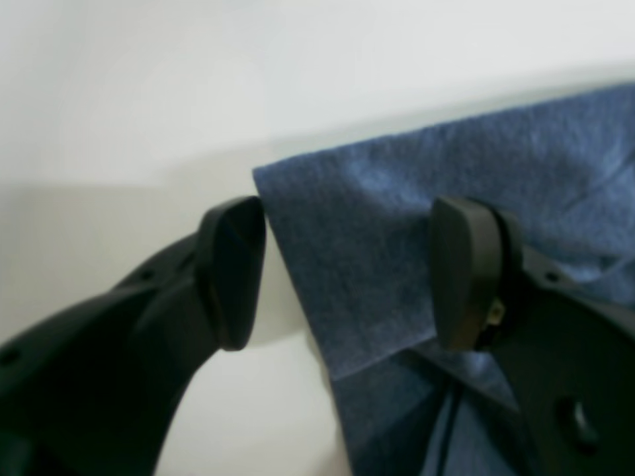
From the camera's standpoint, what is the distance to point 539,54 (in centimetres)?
12.7

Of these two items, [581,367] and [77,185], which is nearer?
[581,367]

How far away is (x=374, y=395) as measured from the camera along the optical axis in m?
0.141

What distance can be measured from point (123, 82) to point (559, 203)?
16.1 centimetres

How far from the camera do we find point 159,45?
0.440 ft

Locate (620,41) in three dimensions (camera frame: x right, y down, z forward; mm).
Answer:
(116, -76, 125)

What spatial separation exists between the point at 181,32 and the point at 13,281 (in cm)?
11.6

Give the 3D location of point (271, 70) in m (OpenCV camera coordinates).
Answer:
(-0.016, -0.061, 0.133)

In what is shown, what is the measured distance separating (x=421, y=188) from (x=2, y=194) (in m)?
0.154

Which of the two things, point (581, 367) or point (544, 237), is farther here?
point (544, 237)

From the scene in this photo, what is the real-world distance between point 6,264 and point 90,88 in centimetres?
7.6

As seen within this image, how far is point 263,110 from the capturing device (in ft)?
0.445

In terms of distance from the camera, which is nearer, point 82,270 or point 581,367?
point 581,367

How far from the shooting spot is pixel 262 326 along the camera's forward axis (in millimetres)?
151

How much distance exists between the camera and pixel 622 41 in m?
0.125

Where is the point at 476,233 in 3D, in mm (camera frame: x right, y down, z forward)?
(36, -1, 77)

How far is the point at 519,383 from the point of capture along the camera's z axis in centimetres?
7.7

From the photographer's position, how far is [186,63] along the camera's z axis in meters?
0.134

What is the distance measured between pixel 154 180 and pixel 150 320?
0.084m

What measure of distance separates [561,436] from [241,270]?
0.082 metres

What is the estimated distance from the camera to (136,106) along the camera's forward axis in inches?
5.43
